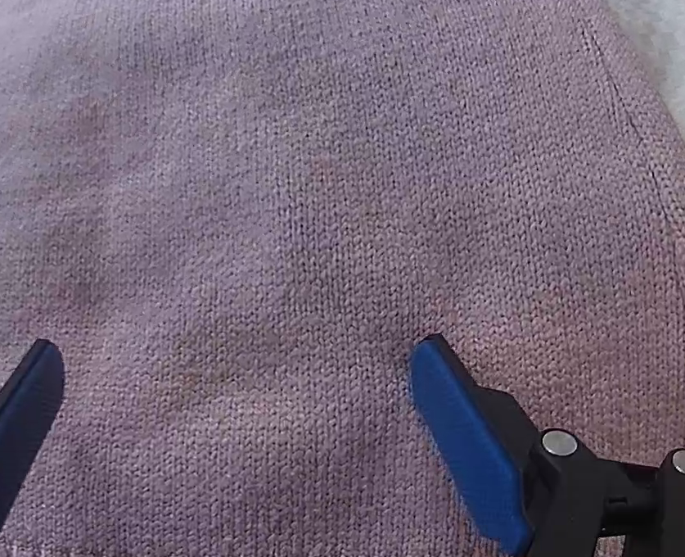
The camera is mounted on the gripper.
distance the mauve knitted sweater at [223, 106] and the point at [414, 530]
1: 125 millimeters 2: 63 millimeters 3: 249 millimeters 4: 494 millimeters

1

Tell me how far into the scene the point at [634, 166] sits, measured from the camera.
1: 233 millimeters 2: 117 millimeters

2

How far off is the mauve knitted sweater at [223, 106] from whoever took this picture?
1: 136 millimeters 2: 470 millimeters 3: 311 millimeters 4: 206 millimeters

1

